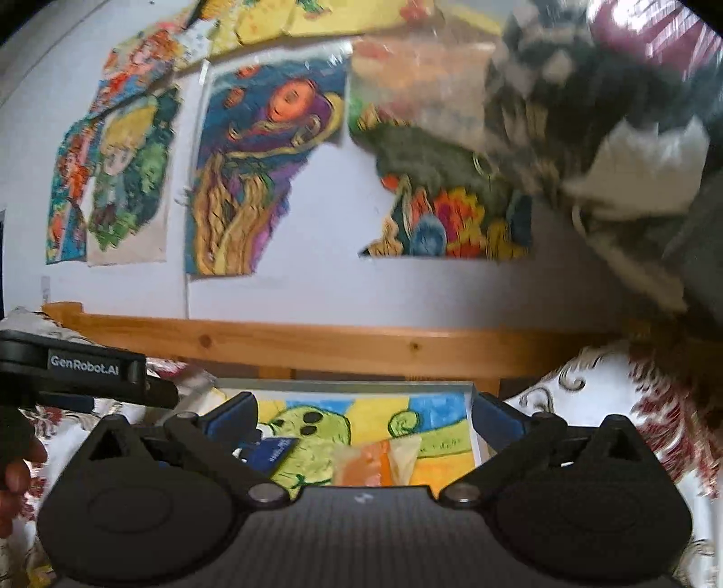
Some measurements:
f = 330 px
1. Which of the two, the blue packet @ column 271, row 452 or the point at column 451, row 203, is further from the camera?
The point at column 451, row 203
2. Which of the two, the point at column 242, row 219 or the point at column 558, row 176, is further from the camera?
The point at column 242, row 219
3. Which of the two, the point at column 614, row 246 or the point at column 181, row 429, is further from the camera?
The point at column 614, row 246
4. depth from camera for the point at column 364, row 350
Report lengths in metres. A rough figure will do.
About 0.39 m
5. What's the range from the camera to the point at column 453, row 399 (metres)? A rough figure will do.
About 0.37 m
